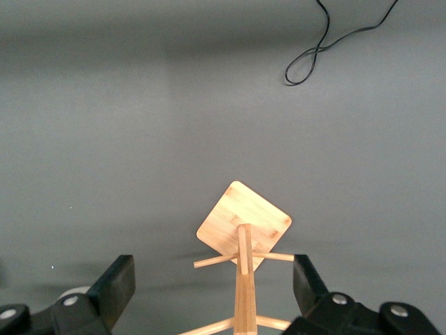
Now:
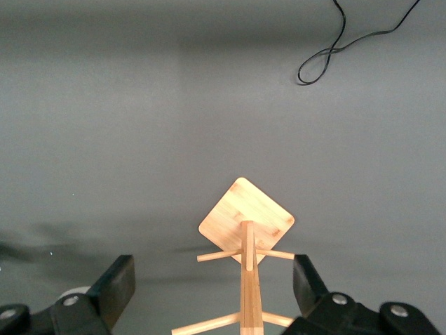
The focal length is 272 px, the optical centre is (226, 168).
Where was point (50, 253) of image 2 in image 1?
[52, 267]
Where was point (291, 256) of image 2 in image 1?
[290, 258]
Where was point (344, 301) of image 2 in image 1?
on the gripper
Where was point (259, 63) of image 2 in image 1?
[247, 66]
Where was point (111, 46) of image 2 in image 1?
[99, 59]
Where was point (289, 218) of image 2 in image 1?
[286, 218]
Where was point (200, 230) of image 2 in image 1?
[198, 236]
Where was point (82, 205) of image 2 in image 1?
[80, 217]
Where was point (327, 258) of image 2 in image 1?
[327, 257]
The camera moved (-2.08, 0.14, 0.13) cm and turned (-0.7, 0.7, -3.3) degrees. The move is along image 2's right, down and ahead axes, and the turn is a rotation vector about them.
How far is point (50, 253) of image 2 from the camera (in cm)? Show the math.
Same point in image 1: (52, 267)
Lens distortion: small
Without the rotation = (52, 267) rotated by (0.7, -0.7, 3.3) degrees = (43, 254)
Shift in x = 43 − 50 = -7 px, too small to triangulate
Depth by eye ≈ 65.3 cm
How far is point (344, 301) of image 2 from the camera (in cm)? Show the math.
Same point in image 1: it moves with the camera, so can't triangulate
Depth by eye ≈ 10.1 cm
